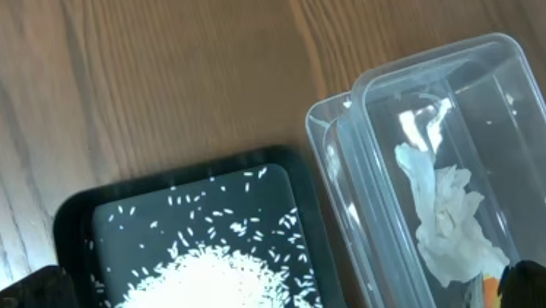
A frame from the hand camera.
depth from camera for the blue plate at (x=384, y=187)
No blue plate in view.
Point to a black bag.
Not in view.
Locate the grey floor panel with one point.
Not visible.
Please report the distance between the lens and point (x=259, y=64).
About 41.5 centimetres.
